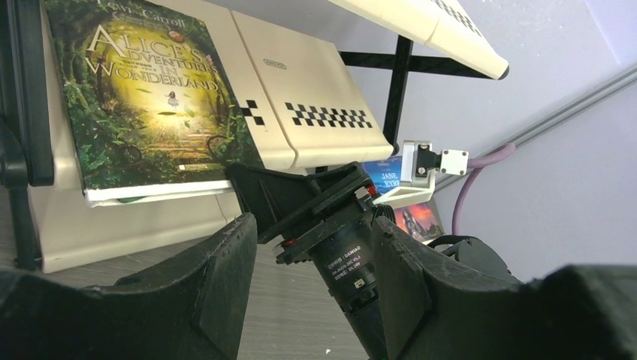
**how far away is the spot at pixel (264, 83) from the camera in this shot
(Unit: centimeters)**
41.9

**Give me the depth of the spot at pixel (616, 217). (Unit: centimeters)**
71.7

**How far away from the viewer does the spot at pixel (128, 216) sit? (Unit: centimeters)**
43.3

